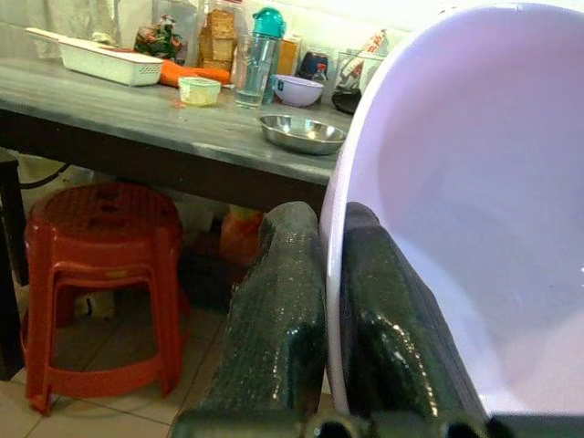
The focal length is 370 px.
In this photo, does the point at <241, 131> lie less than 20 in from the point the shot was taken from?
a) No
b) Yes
a
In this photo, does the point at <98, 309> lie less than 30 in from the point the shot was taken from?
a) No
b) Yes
a
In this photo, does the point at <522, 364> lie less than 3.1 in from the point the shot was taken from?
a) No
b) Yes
a
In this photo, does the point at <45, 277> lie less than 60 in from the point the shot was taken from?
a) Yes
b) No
a
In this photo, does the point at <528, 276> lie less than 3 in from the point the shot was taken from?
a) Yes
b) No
b
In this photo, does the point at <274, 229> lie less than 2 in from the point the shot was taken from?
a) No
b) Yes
a
